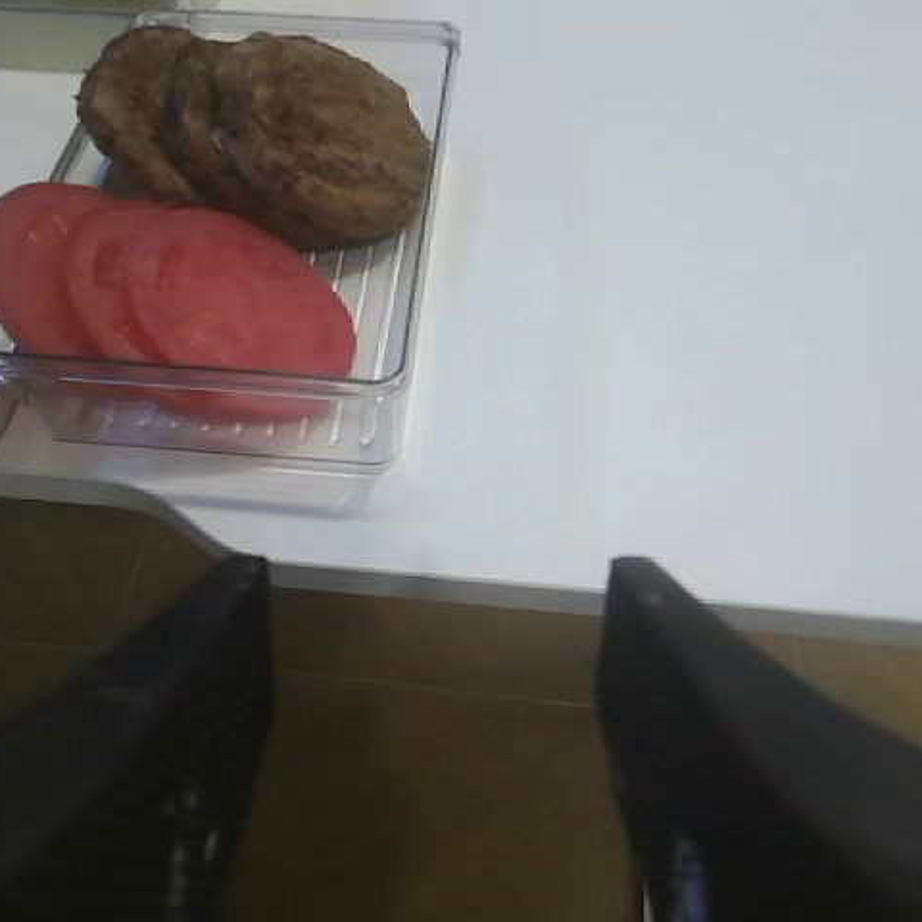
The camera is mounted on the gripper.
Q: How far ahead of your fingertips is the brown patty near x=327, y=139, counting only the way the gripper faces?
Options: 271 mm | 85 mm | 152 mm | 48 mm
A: 271 mm
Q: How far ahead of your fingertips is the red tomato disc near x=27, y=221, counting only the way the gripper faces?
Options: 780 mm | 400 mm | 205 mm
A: 205 mm
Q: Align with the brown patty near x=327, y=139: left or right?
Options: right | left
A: left
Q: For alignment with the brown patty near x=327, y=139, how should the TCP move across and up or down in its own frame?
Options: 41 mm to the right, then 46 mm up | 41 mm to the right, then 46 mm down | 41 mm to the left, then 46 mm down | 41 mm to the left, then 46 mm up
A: 41 mm to the left, then 46 mm up
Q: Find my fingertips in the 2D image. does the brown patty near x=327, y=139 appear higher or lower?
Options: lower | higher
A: higher
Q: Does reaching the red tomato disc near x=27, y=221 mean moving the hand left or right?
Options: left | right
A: left
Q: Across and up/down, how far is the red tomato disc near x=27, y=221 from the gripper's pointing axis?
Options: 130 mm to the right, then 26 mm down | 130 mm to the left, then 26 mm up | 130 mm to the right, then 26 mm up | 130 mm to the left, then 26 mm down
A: 130 mm to the left, then 26 mm up
